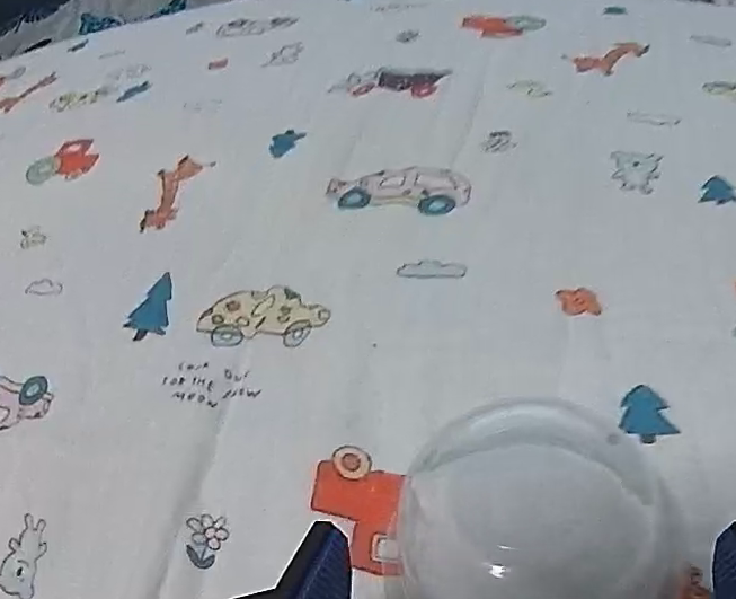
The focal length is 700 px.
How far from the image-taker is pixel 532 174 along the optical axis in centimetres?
25.2

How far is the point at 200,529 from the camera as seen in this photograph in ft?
0.561

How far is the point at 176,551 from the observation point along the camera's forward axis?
167mm

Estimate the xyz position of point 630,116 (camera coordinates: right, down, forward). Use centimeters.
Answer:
(10.9, -8.0, 27.5)

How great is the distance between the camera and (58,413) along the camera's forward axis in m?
0.212

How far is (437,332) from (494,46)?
0.656ft

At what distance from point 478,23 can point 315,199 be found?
6.82 inches

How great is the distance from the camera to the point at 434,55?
1.116 ft

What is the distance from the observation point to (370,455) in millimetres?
177

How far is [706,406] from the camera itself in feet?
0.546

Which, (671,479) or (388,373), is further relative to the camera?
(388,373)

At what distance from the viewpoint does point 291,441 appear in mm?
185

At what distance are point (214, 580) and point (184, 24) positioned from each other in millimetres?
397

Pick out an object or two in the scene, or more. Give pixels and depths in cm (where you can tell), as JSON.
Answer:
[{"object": "clear plastic dome lid", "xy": [543, 545]}, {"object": "table", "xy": [417, 223], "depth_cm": 24.1}]

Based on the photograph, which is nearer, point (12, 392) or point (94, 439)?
point (94, 439)

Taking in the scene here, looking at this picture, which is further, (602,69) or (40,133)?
(40,133)

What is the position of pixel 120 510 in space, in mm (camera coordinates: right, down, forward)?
(-72, 56, 180)

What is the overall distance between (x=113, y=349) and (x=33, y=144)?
199mm
